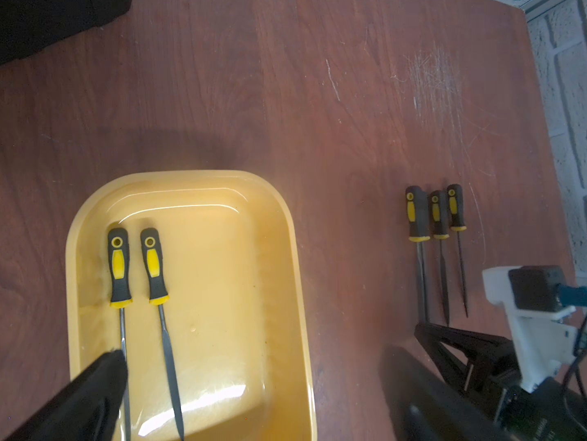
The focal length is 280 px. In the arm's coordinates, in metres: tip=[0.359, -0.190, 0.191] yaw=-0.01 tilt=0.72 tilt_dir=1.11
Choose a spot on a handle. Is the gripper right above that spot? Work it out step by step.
Handle: at (151, 242)
Spot straight below the gripper: (187, 292)
Offset right in the picture ≈ -0.034 m
Offset up in the picture ≈ 0.044 m
Picture right, in the arm's axes = (cos(yaw), sin(yaw)) = (cos(-0.01), sin(-0.01)) = (1.000, -0.010)
Picture up, in the arm's axes = (-sin(yaw), cos(yaw)) = (0.010, 1.000)
Move = offset right × picture right + offset up × picture up = -0.034 × (1.000, -0.010) + 0.044 × (0.010, 1.000) = (-0.034, 0.044) m
Target = tip + move = (0.359, -0.190) + (-0.034, 0.044) = (0.325, -0.146) m
Length of the move = √((-0.034)² + 0.044²) = 0.056 m
Lined up (within 0.02 m)? 0.056 ≥ 0.02, so no
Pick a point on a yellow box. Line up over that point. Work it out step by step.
Yellow box: at (219, 216)
Spot straight below the gripper: (187, 292)
Offset right in the picture ≈ 0.028 m
Offset up in the picture ≈ 0.068 m
Picture right, in the arm's axes = (cos(yaw), sin(yaw)) = (cos(-0.01), sin(-0.01)) = (1.000, -0.010)
Picture up, in the arm's axes = (-sin(yaw), cos(yaw)) = (0.010, 1.000)
Move = offset right × picture right + offset up × picture up = 0.028 × (1.000, -0.010) + 0.068 × (0.010, 1.000) = (0.029, 0.068) m
Target = tip + move = (0.359, -0.190) + (0.029, 0.068) = (0.388, -0.122) m
Length of the move = √(0.029² + 0.068²) = 0.074 m
Lined up already (within 0.02 m)? 0.074 ≥ 0.02, so no
